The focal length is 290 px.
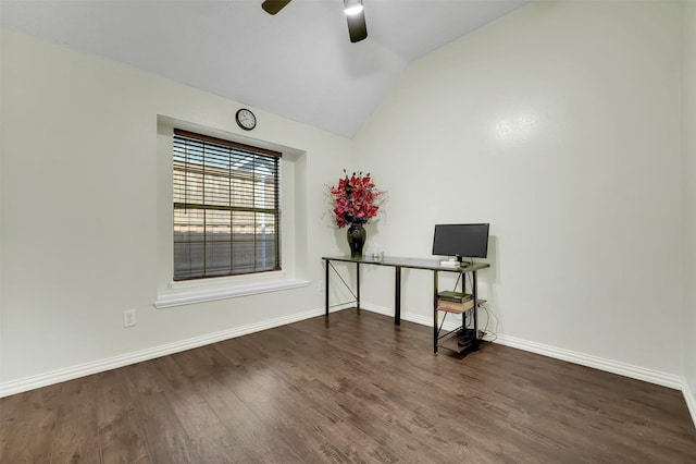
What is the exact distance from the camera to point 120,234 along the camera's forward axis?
2332mm

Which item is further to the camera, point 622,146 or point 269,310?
point 269,310

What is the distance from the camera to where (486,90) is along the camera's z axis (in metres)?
2.85

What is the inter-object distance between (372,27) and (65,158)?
9.33ft

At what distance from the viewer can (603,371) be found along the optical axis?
7.12 ft

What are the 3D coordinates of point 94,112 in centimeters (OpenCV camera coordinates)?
(-193, -91, 223)

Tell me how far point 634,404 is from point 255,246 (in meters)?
3.43

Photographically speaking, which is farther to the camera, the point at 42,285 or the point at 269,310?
the point at 269,310

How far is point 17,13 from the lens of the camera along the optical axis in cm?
189

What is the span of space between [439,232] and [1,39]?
360 cm

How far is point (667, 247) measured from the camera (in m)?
1.98

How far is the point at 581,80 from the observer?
232 centimetres

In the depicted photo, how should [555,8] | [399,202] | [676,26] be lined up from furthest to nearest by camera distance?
[399,202], [555,8], [676,26]

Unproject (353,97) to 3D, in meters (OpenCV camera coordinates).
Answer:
(0.07, -1.65, 3.60)

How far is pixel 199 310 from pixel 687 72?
3.98m

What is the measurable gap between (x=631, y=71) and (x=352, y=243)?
2.83 m

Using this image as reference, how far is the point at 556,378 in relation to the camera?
2076 millimetres

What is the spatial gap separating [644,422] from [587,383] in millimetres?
407

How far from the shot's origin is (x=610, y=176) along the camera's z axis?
2188 mm

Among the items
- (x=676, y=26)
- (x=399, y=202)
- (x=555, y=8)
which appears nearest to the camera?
(x=676, y=26)

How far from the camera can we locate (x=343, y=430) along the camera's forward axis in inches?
60.6

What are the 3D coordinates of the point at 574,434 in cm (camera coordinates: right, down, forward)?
(116, 103, 150)
